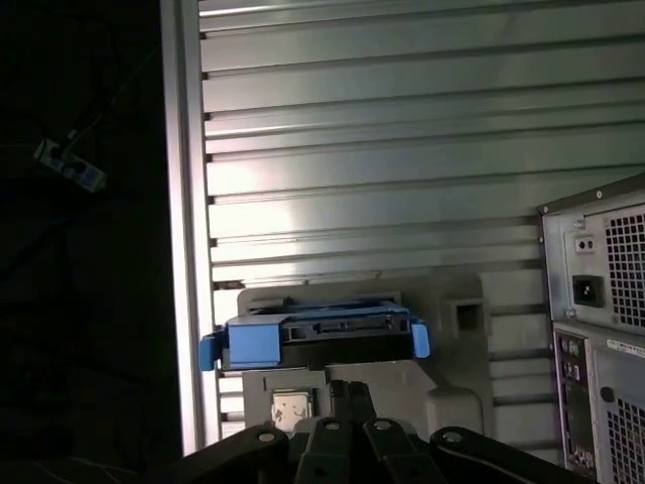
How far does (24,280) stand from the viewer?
120.1 cm

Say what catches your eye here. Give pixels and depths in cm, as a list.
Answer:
- disk (317, 337): 20.6 cm
- flat grey tray (459, 352): 35.0 cm
- small square chip (290, 408): 33.7 cm

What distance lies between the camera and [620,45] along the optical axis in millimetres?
362

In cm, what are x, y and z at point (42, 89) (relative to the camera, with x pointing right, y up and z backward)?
(-87.5, 49.5, -123.3)

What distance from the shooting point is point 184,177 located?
1.225 feet

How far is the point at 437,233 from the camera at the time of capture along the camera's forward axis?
360mm

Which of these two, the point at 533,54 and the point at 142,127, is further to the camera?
the point at 142,127

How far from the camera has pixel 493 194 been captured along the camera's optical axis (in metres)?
0.36

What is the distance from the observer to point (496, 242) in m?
0.36

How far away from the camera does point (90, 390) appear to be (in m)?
1.20

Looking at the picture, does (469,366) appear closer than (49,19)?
Yes

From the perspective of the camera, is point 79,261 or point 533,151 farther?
point 79,261

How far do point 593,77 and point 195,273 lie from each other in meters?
0.41

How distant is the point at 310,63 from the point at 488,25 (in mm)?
169

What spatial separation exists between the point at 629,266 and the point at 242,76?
0.35 m

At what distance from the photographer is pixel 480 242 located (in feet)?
1.18

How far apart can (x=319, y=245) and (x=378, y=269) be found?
0.188 ft

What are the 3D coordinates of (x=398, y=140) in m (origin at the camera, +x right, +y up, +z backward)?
(0.070, 0.098, -0.366)
